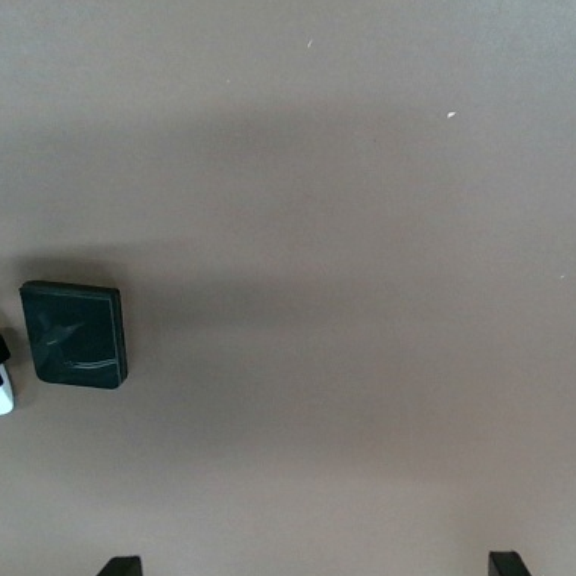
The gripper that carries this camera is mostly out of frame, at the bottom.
[INFO] fingertip-to-phone distance: 364 millimeters
